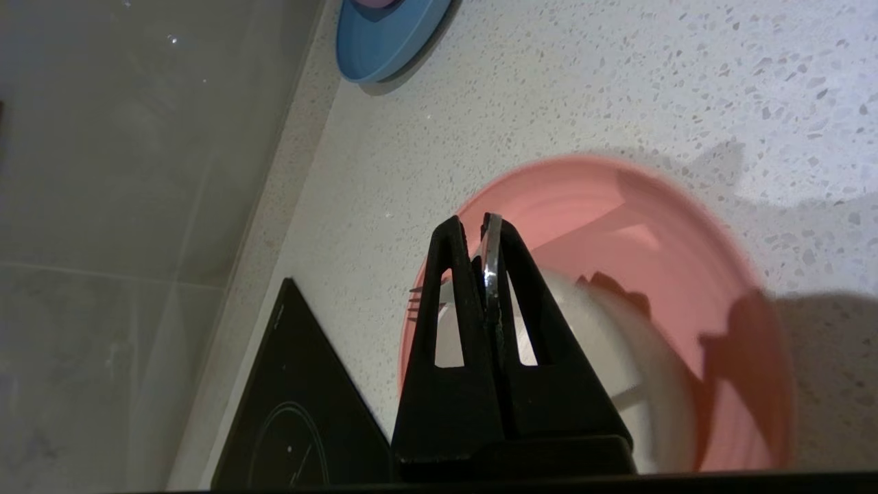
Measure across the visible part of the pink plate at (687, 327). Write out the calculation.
True size ≈ 15.8 cm
Edge pixels: (522, 167), (793, 430)
Apparent size = √((793 - 522)² + (430 - 167)²) = 378 px
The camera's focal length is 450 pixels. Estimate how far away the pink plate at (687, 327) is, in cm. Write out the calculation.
Distance from the camera = focal length × true size / apparent size = 450 × 15.8 / 378 = 18.8 cm
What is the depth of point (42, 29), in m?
0.37
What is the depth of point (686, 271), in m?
0.17
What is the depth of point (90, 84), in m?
0.40
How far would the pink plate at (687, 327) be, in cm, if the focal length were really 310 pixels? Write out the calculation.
Distance from the camera = focal length × true size / apparent size = 310 × 15.8 / 378 = 13.0 cm
